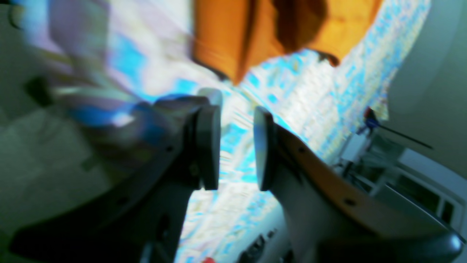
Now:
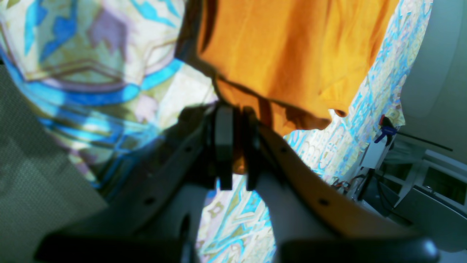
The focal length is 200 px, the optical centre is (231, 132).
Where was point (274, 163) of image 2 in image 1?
on the gripper
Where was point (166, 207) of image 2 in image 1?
on the gripper
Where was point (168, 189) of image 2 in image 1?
on the gripper
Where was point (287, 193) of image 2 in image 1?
on the gripper
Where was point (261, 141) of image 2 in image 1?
on the gripper
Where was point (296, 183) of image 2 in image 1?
on the gripper
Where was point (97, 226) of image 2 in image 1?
on the gripper
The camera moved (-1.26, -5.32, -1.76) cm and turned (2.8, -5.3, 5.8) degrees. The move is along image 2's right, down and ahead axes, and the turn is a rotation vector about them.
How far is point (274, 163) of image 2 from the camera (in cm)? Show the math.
Match in image 1: it moves with the camera, so can't triangulate
Estimated depth ≈ 7.7 cm
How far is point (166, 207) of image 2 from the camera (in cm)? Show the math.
Match in image 1: it moves with the camera, so can't triangulate
Estimated depth ≈ 5.7 cm
